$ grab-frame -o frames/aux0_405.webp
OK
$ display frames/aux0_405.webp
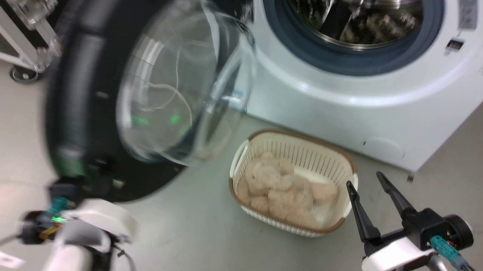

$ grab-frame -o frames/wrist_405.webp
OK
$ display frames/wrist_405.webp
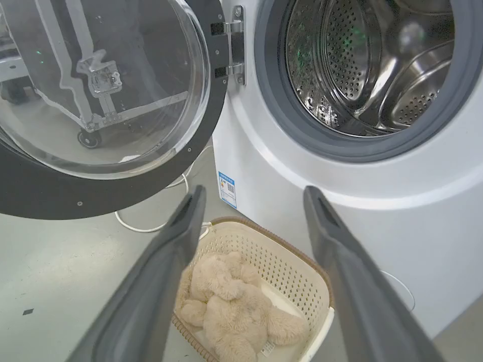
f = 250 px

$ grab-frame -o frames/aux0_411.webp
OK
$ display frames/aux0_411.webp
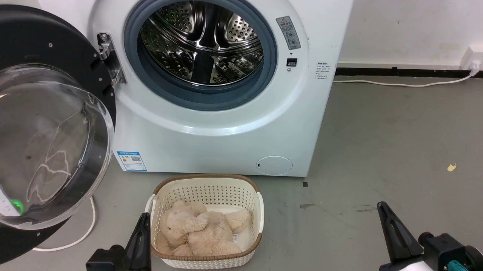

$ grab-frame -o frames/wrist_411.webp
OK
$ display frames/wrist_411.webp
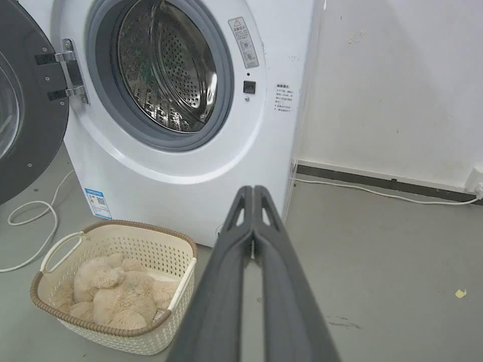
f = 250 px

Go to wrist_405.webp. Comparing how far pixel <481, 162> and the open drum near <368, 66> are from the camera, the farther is the open drum near <368, 66>.
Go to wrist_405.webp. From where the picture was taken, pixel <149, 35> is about 38.2 centimeters away.
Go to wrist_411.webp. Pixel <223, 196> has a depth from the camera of 58.5 centimeters.
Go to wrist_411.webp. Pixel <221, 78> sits 45.6 centimeters from the camera.
